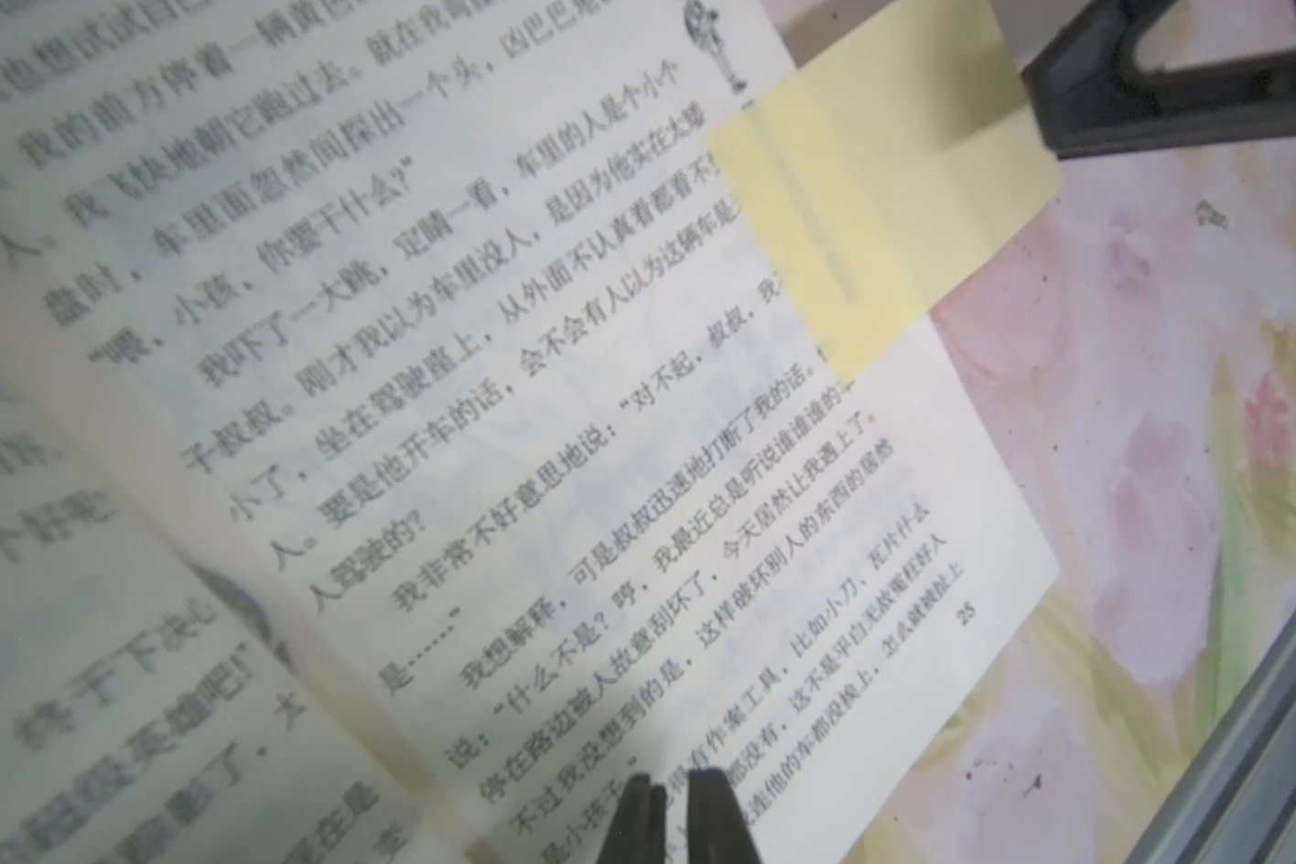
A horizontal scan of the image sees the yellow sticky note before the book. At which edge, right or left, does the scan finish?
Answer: Left.
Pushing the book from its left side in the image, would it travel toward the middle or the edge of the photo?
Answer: The middle.
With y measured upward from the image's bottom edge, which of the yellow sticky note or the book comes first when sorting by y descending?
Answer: The yellow sticky note.
